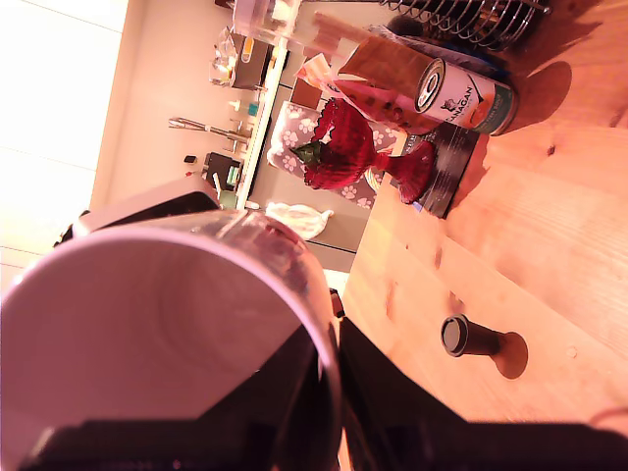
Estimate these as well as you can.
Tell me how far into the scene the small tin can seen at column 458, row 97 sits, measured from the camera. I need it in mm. 434 millimeters.
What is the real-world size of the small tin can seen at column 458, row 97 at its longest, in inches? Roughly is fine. 4 inches.
